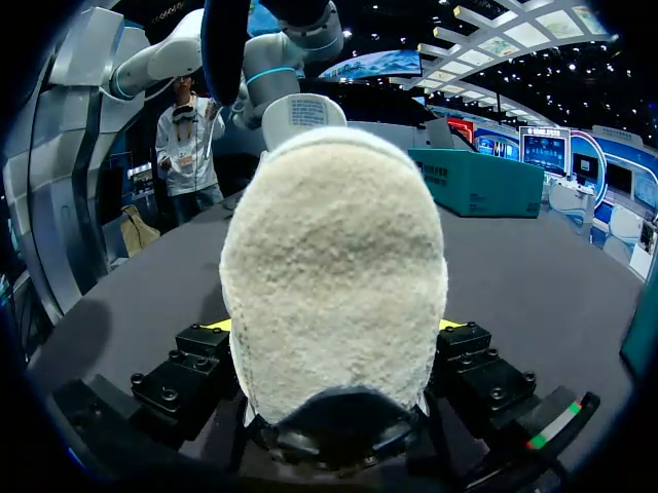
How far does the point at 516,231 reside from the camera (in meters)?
0.318

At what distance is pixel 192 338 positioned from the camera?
0.064 m

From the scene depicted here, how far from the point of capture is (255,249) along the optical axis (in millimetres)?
53

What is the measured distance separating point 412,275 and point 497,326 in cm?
14.7

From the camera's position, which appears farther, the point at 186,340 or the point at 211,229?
the point at 211,229

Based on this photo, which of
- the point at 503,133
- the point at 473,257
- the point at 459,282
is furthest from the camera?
the point at 503,133

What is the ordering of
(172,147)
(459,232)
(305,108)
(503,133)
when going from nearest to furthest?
(305,108) → (459,232) → (172,147) → (503,133)

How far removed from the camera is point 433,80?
161.33 inches

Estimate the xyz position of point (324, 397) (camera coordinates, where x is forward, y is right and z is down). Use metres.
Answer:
(0.049, -0.003, 0.046)

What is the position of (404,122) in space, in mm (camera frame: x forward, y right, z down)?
(2431, 912, -1469)

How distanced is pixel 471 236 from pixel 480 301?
0.177 meters

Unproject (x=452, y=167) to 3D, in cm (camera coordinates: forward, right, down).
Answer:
(41.6, 26.5, -15.3)

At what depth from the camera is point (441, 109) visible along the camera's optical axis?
14.081 ft

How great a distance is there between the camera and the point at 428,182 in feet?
1.831

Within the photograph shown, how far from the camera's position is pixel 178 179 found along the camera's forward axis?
4.019 feet

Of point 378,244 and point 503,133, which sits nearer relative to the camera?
point 378,244

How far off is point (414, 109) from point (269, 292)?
3.065 meters

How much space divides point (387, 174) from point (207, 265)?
0.259 meters

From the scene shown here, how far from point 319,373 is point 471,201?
1.514 ft

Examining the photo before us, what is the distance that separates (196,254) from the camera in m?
0.268

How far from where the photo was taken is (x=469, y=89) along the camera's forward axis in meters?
4.074

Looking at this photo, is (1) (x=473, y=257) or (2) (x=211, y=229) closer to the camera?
(1) (x=473, y=257)

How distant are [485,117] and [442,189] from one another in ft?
20.727
